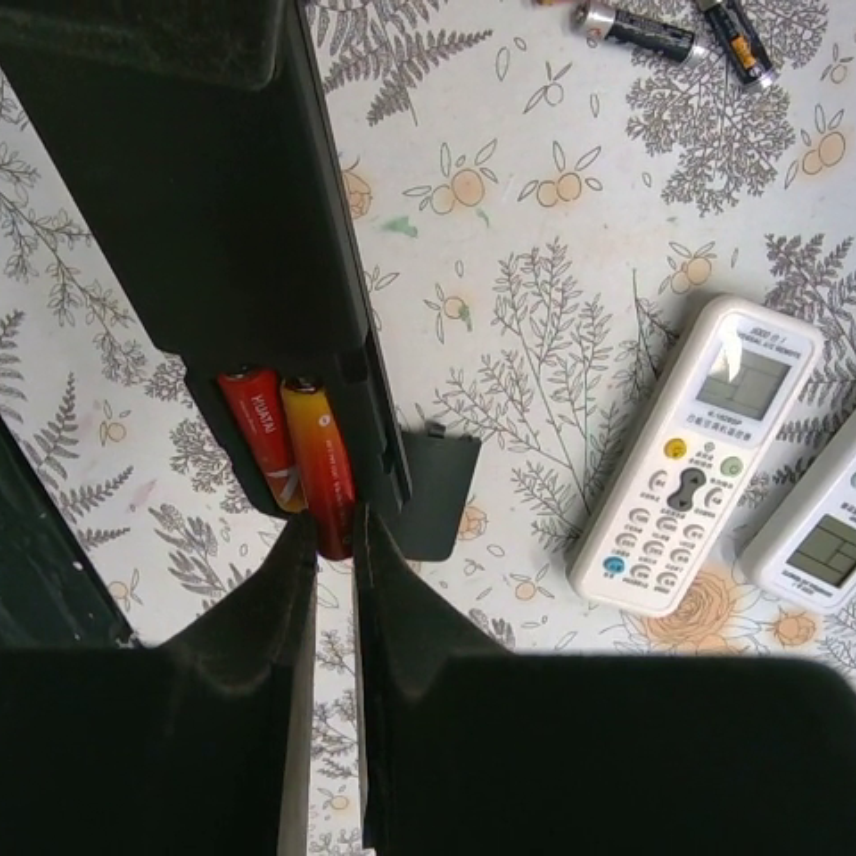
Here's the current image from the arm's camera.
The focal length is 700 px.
How far away does the red-orange battery at (250, 391) sit from the point where this was shot?
A. 125 mm
B. 68 mm

A. 125 mm

What's the overall length of the remote control at (739, 370)?
A. 182 mm
B. 128 mm
C. 261 mm
D. 372 mm

B. 128 mm

Distance of the remote control at (739, 370) from the lens?
A. 255 mm
B. 143 mm

A. 255 mm

Where along the depth axis is the dark battery at (687, 49), counting from the camera?
A. 384 mm
B. 228 mm

B. 228 mm

